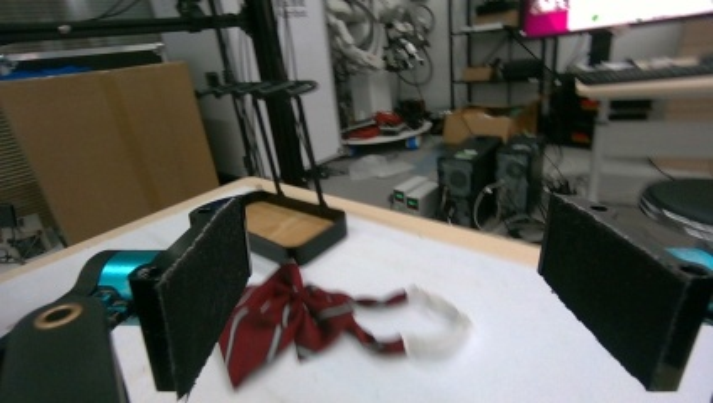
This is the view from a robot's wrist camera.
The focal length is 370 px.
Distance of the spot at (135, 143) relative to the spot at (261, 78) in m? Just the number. 0.81
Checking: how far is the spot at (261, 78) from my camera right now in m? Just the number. 1.40
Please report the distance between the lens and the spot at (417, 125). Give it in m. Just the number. 3.31
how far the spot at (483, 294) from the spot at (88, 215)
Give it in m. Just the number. 1.92
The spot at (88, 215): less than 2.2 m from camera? Yes.
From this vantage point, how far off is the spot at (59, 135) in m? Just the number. 1.55
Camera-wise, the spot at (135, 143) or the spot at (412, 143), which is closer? spot at (135, 143)
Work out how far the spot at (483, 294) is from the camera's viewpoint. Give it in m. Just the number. 0.33
